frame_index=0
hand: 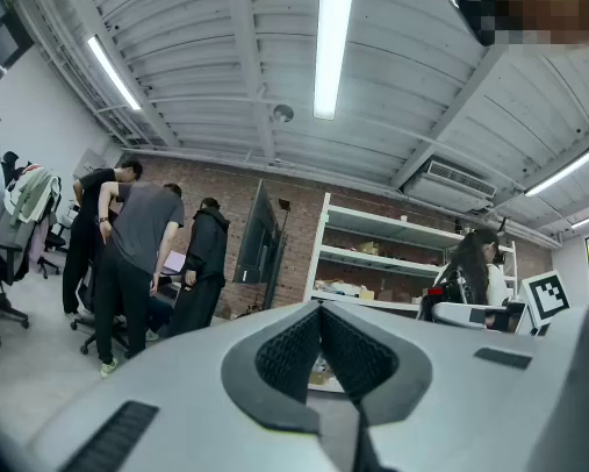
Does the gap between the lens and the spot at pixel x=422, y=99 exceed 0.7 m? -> Yep
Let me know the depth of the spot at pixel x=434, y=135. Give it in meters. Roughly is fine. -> Maybe 1.3 m.
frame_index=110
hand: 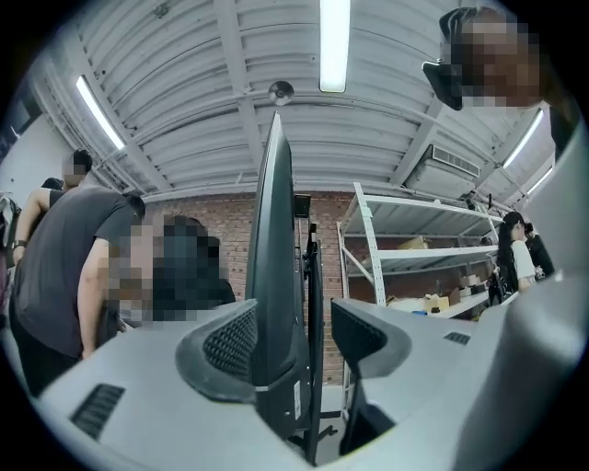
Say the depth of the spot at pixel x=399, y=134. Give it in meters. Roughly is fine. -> It's about 1.2 m away.
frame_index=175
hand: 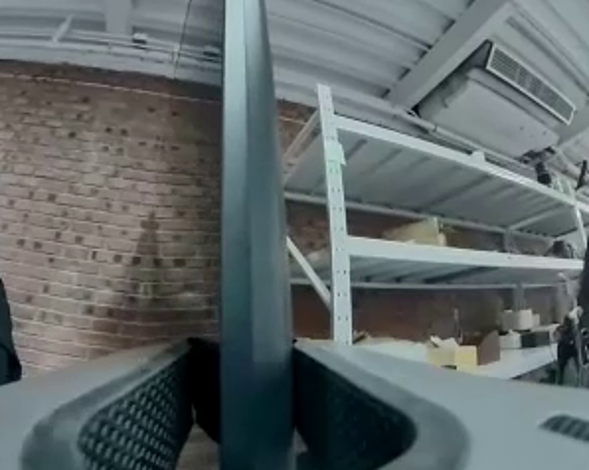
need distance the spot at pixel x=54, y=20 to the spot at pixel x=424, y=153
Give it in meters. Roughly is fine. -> My estimate is 2.3 m.
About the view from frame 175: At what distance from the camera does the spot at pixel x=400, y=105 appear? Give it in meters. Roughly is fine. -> It's about 2.1 m away.
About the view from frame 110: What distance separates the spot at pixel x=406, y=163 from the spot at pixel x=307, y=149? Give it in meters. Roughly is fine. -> That's roughly 1.4 m.
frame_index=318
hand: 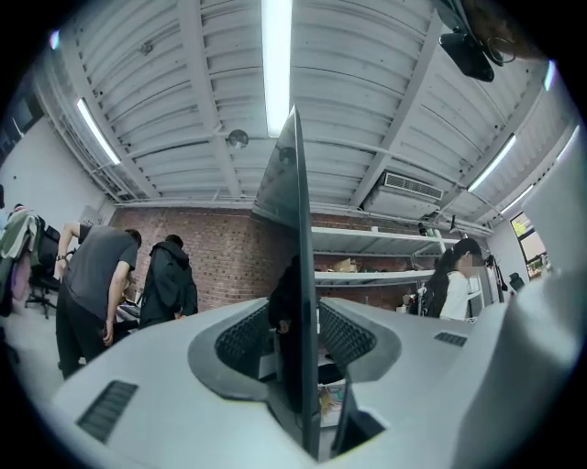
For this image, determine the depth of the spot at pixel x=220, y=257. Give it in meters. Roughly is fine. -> I'd say 1.7 m.
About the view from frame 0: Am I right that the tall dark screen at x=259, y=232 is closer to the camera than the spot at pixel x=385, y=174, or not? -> Yep
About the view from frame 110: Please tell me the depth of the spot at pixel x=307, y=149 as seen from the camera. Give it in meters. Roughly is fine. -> The camera is 1.6 m from the spot at pixel x=307, y=149.
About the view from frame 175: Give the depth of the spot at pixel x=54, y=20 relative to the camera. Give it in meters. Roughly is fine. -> That's 1.2 m.
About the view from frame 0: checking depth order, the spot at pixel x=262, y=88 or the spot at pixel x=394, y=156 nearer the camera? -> That's the spot at pixel x=262, y=88.
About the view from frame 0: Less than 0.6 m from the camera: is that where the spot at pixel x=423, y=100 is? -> Nope
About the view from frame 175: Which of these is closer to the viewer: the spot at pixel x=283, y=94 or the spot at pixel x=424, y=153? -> The spot at pixel x=424, y=153 is closer to the camera.
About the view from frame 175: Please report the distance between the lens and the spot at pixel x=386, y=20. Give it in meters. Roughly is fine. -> 1.6 m from the camera.
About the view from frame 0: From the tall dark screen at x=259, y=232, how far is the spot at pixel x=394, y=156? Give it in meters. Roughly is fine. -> 2.0 m
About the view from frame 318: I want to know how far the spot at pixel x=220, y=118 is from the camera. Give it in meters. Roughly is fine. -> Around 1.2 m.
